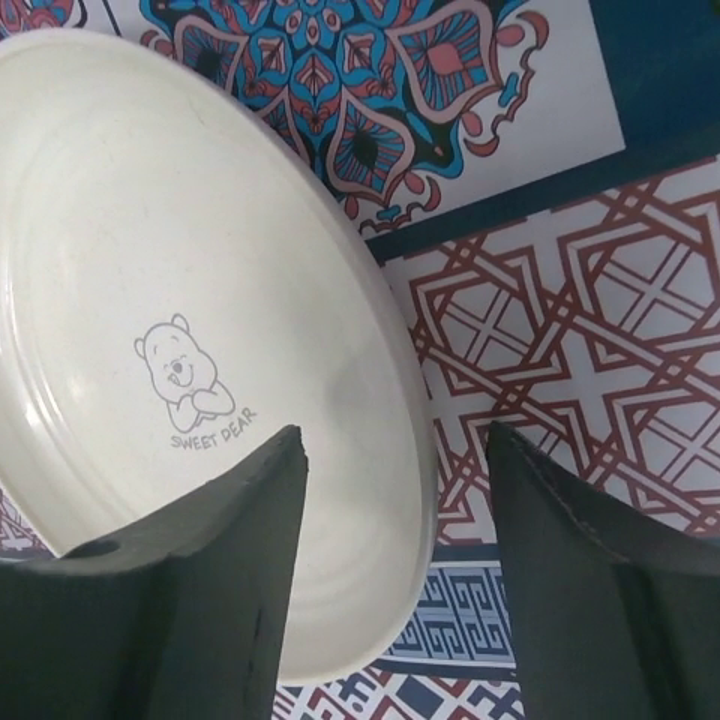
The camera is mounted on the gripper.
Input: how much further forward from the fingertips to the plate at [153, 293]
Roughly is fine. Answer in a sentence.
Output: The approach-axis offset between the TCP and the plate at [153, 293] is 5 centimeters.
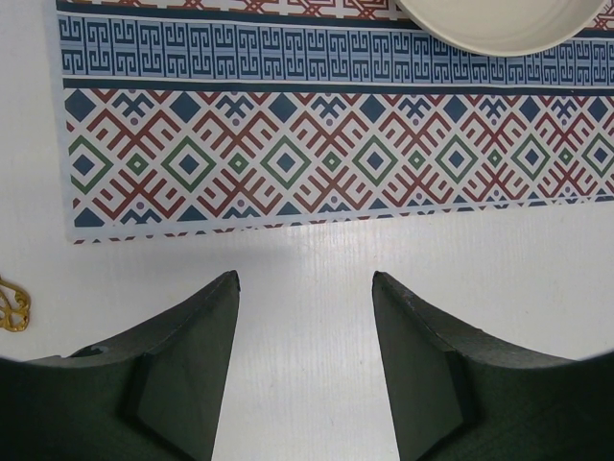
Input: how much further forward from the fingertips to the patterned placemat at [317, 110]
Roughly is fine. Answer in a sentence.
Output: The approach-axis offset between the TCP and the patterned placemat at [317, 110] is 14 centimeters.
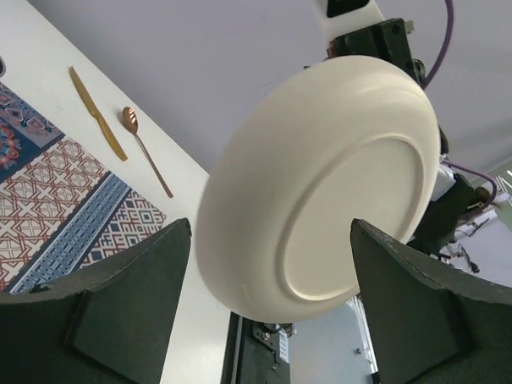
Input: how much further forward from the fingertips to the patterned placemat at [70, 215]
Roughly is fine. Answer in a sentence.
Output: The approach-axis offset between the TCP and the patterned placemat at [70, 215] is 18 centimeters.
